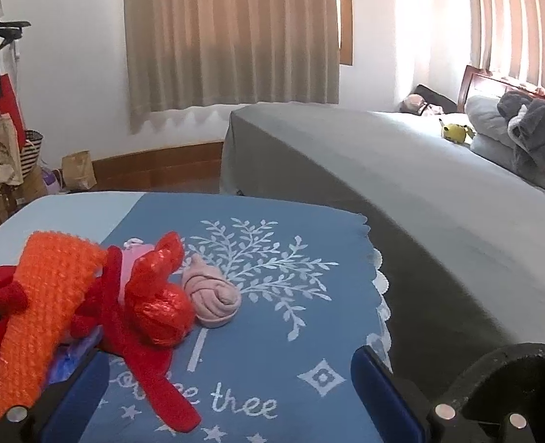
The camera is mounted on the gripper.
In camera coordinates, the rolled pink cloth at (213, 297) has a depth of 8.7 inches.
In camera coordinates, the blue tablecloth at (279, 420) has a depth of 6.3 inches.
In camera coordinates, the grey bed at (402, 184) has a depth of 26.0 inches.
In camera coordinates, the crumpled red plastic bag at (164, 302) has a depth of 7.3 inches.
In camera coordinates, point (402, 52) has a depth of 92.4 inches.
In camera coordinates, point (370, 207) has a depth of 24.8 inches.
